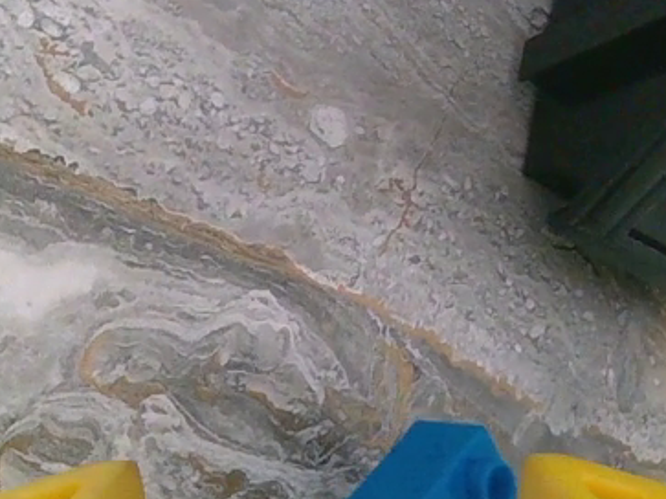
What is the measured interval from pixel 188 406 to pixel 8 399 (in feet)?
0.112

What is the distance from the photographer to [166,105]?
0.152 m

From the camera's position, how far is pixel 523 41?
0.217 m

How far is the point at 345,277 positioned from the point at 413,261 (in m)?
0.021

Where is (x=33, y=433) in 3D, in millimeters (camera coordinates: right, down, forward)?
(-54, 33, 130)

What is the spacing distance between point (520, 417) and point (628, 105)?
0.280 ft

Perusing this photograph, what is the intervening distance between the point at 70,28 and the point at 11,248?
0.046 meters

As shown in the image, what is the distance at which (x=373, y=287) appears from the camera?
17.4 cm

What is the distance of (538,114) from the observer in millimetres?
211

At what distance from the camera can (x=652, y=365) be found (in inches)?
8.97

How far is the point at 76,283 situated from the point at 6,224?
17mm

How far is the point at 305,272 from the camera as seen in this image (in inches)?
6.49

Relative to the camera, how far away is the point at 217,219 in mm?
155

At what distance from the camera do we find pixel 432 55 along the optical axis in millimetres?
195

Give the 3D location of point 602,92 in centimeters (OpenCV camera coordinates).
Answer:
(7.1, -4.1, 18.9)

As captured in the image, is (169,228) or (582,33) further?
(582,33)

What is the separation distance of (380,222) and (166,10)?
70mm

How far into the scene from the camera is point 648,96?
0.565ft

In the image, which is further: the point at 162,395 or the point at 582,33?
the point at 582,33

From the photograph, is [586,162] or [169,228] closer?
[169,228]

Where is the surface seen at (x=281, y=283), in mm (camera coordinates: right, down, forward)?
(-12, 7, 161)

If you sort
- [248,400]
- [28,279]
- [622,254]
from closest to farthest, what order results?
[28,279] < [248,400] < [622,254]

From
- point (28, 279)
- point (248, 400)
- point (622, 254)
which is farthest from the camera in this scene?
point (622, 254)
